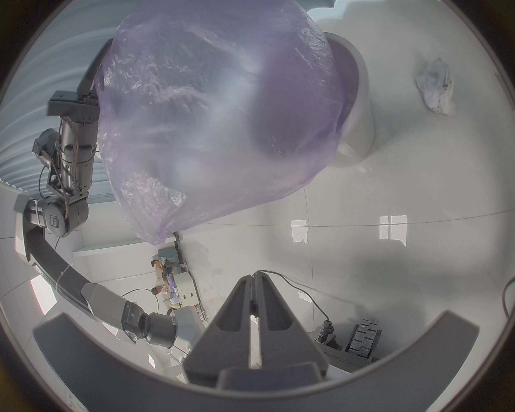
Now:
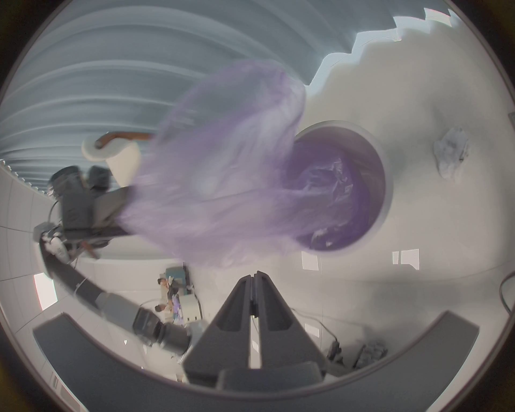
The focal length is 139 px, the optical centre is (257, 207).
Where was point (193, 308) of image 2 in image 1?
[188, 285]
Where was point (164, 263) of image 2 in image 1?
[155, 244]
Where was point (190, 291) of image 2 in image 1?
[184, 269]
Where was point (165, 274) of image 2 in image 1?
[158, 255]
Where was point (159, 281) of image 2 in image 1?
[153, 263]
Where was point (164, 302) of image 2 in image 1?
[160, 284]
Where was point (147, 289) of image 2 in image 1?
[142, 273]
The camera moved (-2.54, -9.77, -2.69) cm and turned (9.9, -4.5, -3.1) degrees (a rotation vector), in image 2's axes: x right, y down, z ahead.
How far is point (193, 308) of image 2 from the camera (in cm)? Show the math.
Match in image 1: (188, 285)
Lens distortion: too large to triangulate
Depth by eye ≈ 209.0 cm
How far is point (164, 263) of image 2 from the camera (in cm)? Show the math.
Match in image 1: (155, 244)
Lens distortion: too large to triangulate
Depth by eye ≈ 290.5 cm
